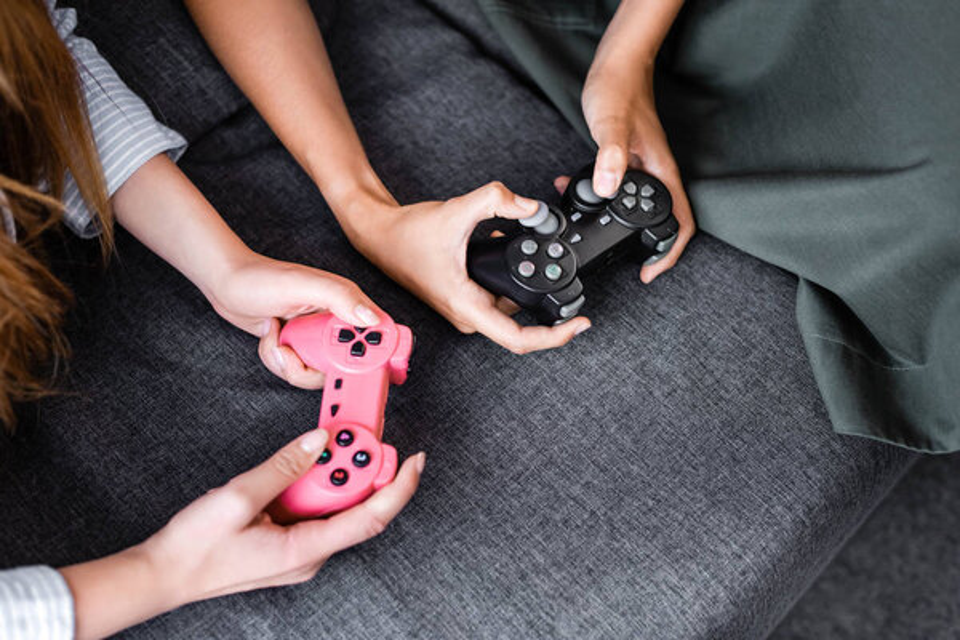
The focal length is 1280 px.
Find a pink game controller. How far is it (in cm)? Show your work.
Location: (346, 410)
Opposite edges: (328, 514), (359, 327)
Size in the image = √((359 - 328)² + (514 - 327)²) = 190 px
Real size ≈ 13.2 cm
Depth = focal length · real size / size in the image = 1280 · 13.2 / 190 = 88.9 cm
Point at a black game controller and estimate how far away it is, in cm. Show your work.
Location: (575, 244)
Opposite edges: (484, 287), (672, 199)
Size in the image = √((672 - 484)² + (287 - 199)²) = 208 px
Real size ≈ 15.4 cm
Depth = focal length · real size / size in the image = 1280 · 15.4 / 208 = 94.8 cm
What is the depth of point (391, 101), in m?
1.12
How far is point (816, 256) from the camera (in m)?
1.00
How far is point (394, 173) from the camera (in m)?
1.08
